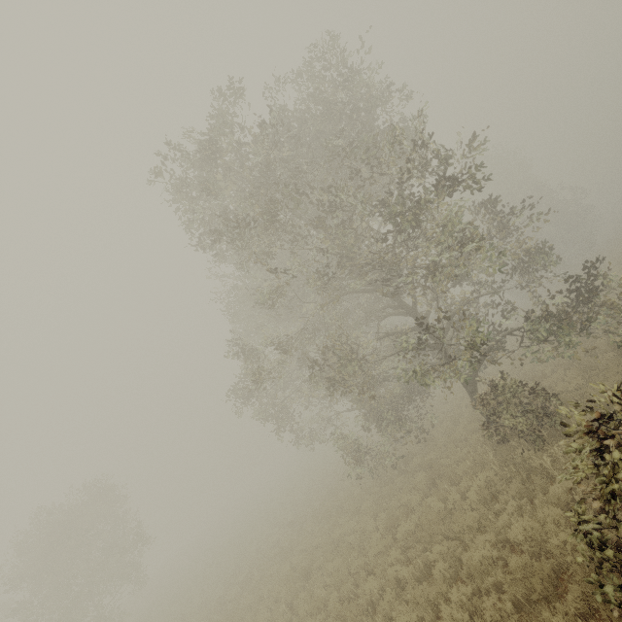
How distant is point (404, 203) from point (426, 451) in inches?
511

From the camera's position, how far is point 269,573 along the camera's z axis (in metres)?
15.3

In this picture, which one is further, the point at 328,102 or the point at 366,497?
the point at 366,497

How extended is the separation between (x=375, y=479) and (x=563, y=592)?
11.3 meters

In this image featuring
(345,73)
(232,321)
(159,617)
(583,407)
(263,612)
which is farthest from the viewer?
(159,617)

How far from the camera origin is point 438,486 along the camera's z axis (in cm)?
1154

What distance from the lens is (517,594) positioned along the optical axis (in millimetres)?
5973

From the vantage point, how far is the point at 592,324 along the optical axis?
1059 cm

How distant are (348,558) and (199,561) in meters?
28.4

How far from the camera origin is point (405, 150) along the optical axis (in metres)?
15.2

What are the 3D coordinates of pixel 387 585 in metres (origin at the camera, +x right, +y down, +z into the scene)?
(2.14, 7.70, 8.72)

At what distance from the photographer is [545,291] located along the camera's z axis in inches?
1337

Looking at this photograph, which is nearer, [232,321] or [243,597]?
[243,597]

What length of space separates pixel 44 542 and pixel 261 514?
1644 centimetres

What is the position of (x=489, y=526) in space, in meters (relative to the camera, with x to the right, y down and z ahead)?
(4.61, 5.57, 8.05)

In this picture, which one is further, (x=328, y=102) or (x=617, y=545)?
(x=328, y=102)

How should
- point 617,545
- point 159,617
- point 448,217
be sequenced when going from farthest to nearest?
point 159,617 > point 448,217 > point 617,545

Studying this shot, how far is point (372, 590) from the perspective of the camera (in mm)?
9016

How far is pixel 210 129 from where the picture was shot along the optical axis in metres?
11.0
